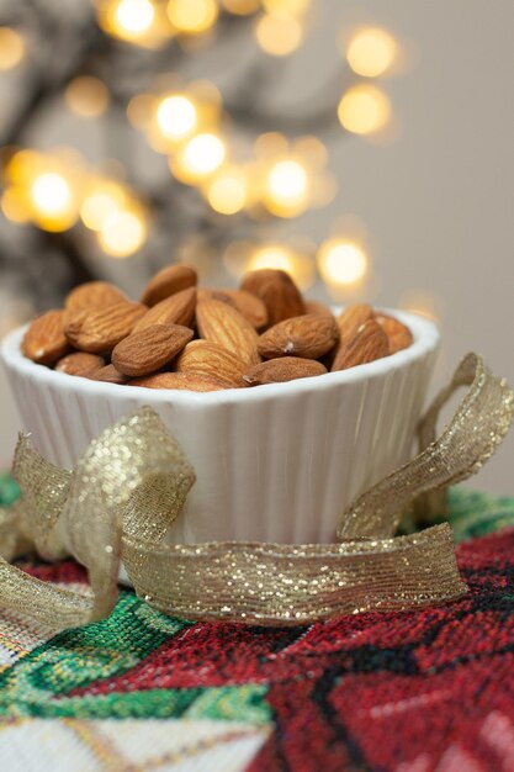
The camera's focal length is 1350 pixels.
1. Depth to the almond @ 181,381, please. Give it in inches. A rough figure will do.
13 inches
2. Give me the depth of the pile of almond @ 207,336. Give it in inches. A rough figure will do.
14 inches
3. Length of the straight line joining the point at 248,580 and the pile of almond @ 207,336 (inches)? A rough figure will do.
3 inches
4. Quick one: depth of the point at 248,580 (inches)? A rough figure will do.
12 inches
5. How far into the scene is the point at 287,394, counting from the camera (inches)? A rough figure will do.
12 inches
